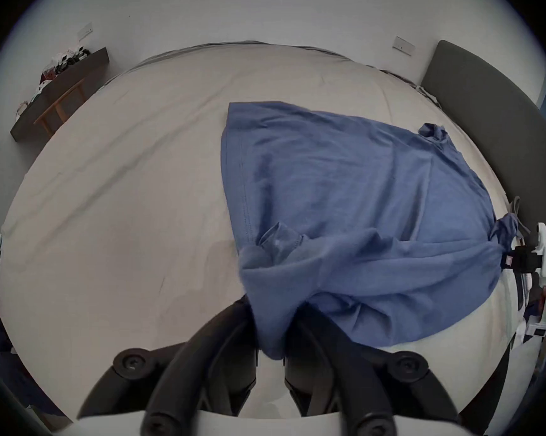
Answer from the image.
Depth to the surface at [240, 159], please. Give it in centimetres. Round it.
20 centimetres.
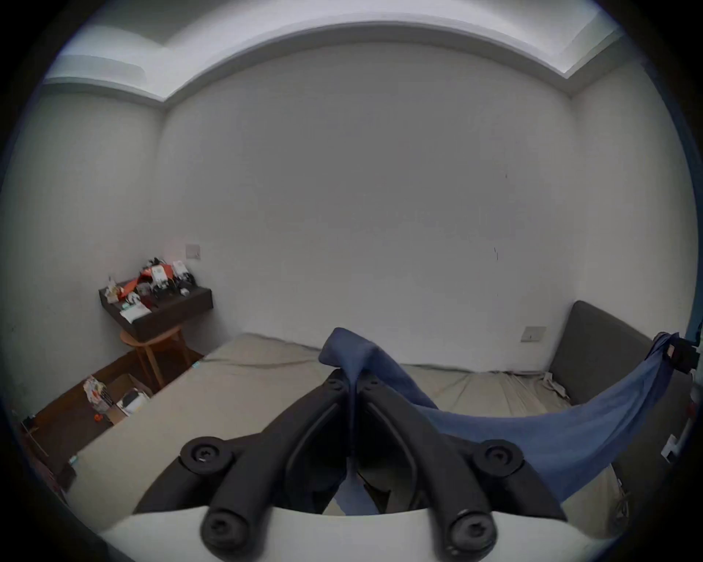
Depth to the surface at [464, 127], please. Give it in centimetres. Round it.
69 centimetres.
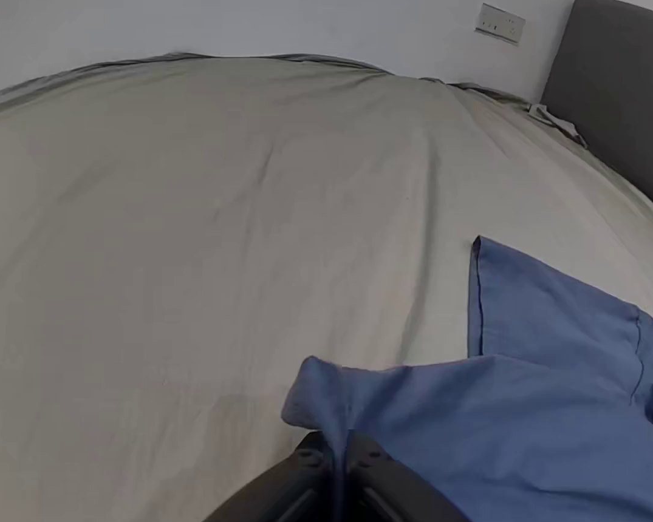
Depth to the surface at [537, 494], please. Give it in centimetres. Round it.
15 centimetres.
